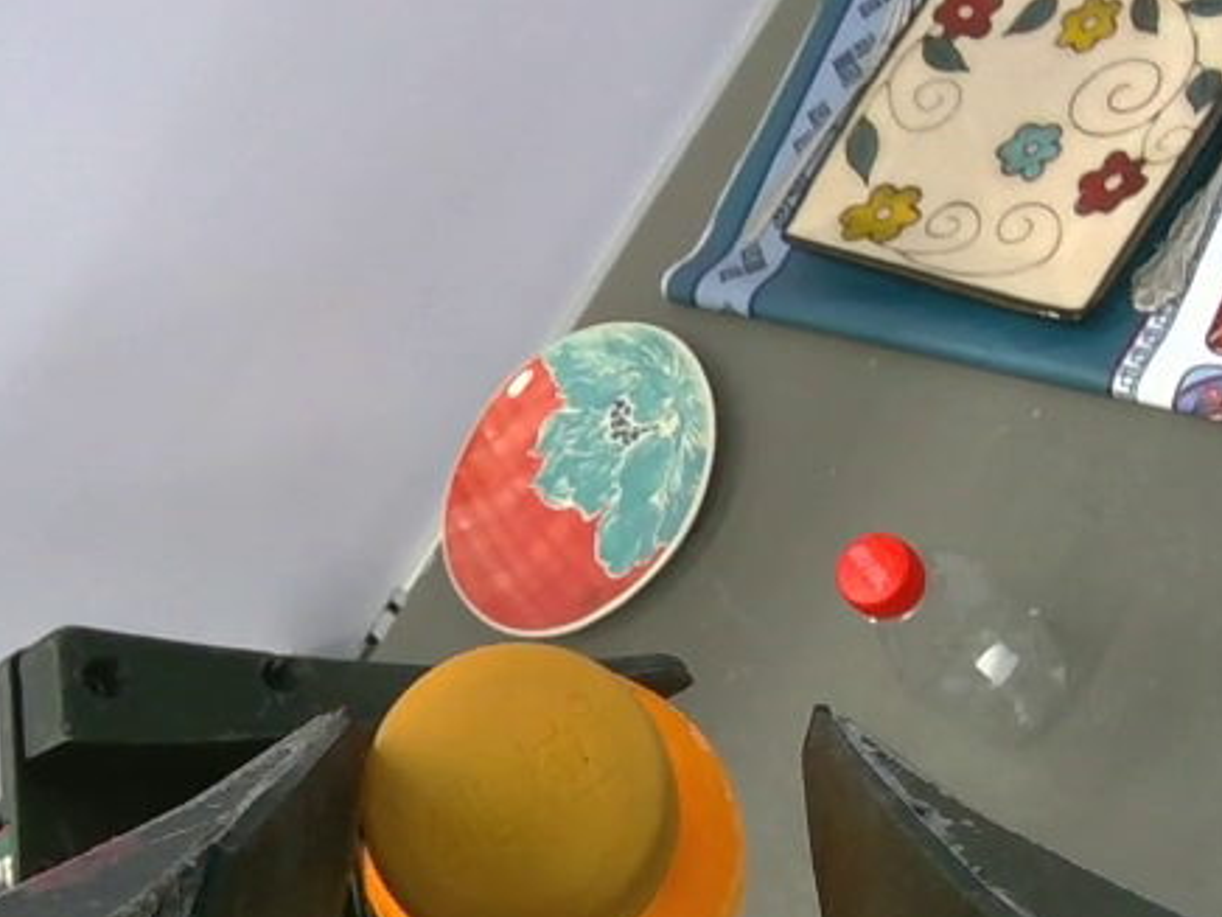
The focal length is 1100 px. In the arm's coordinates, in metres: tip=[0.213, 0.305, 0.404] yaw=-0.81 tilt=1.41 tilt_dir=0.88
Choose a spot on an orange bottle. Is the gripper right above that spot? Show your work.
Orange bottle: at (550, 817)
Where the gripper would land: (583, 735)
Gap right in the picture ≈ 0.002 m
Gap up in the picture ≈ -0.013 m
Picture right, in the arm's axes = (cos(yaw), sin(yaw)) = (cos(-0.81), sin(-0.81)) = (0.689, -0.724)
Picture up, in the arm's axes = (-sin(yaw), cos(yaw)) = (0.724, 0.689)
Move = gap right * picture right + gap up * picture up = 0.002 * (0.689, -0.724) + (-0.013) * (0.724, 0.689) = (-0.008, -0.010) m
Goal = tip + move = (0.213, 0.305) + (-0.008, -0.010) = (0.205, 0.295) m
Length of the move = sqrt((-0.008)^2 + (-0.010)^2) = 0.013 m
Lined up (within 0.02 m)? 0.013 < 0.02, so yes
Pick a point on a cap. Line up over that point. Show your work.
Cap: at (881, 576)
Where the gripper would land: (583, 735)
Gap right in the picture ≈ -0.033 m (as if seen from straight overhead; perspective puts the point's pixel right of the landing spot)
Gap up in the picture ≈ 0.138 m
Picture right, in the arm's axes = (cos(yaw), sin(yaw)) = (cos(-0.81), sin(-0.81)) = (0.689, -0.724)
Picture up, in the arm's axes = (-sin(yaw), cos(yaw)) = (0.724, 0.689)
Move = gap right * picture right + gap up * picture up = -0.033 * (0.689, -0.724) + 0.138 * (0.724, 0.689) = (0.077, 0.119) m
Goal = tip + move = (0.213, 0.305) + (0.077, 0.119) = (0.290, 0.424) m
Length of the move = sqrt(0.077^2 + 0.119^2) = 0.142 m
Lined up before moving (within 0.02 m)? 0.142 >= 0.02, so no
